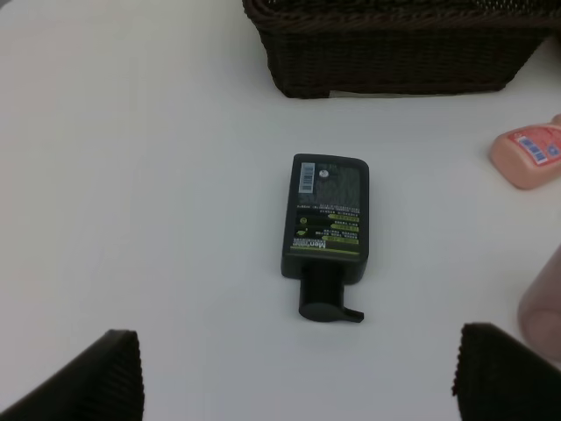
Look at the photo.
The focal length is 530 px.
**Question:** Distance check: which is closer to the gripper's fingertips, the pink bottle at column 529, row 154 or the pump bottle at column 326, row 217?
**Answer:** The pump bottle

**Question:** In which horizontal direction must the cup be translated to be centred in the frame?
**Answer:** Left

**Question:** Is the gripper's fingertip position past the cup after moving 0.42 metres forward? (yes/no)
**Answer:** Yes

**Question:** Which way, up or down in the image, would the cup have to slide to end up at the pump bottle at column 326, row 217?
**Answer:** Up

